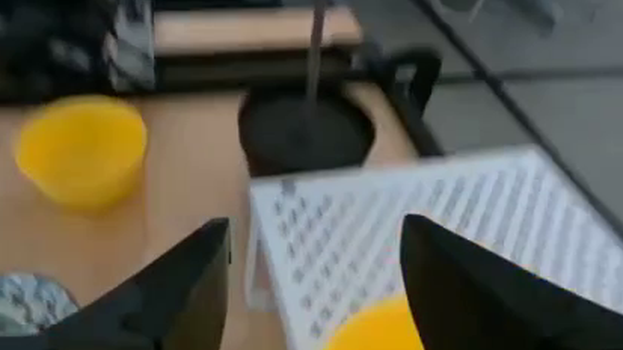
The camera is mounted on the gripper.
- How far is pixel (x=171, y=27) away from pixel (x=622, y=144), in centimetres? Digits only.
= 197.3
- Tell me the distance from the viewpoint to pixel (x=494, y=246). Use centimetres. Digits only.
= 31.0
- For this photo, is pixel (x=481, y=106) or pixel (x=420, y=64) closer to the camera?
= pixel (x=420, y=64)
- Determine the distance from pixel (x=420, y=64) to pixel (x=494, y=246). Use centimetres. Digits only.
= 38.4
